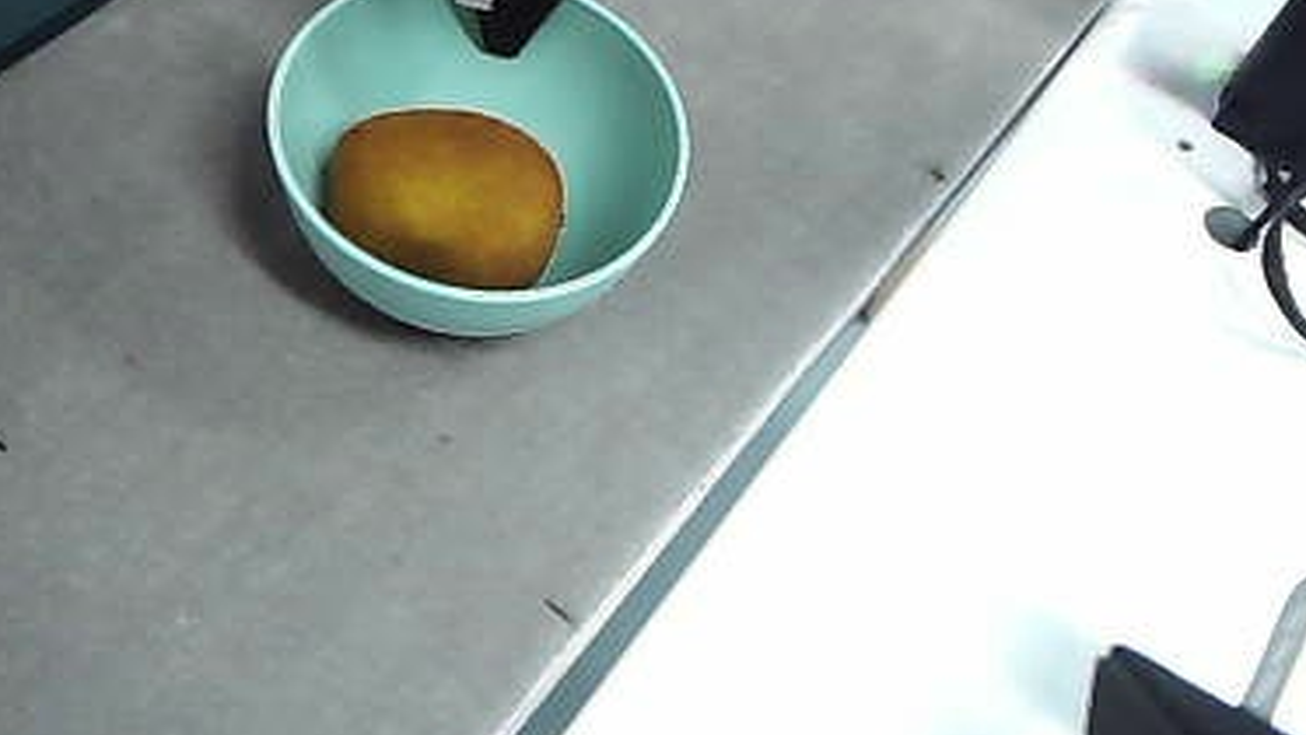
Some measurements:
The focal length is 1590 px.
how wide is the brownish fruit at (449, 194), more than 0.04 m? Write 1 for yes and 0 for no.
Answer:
1
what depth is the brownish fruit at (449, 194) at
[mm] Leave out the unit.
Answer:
457
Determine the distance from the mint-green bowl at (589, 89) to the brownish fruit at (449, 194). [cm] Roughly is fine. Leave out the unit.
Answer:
7
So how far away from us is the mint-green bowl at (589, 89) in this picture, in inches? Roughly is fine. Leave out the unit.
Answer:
20
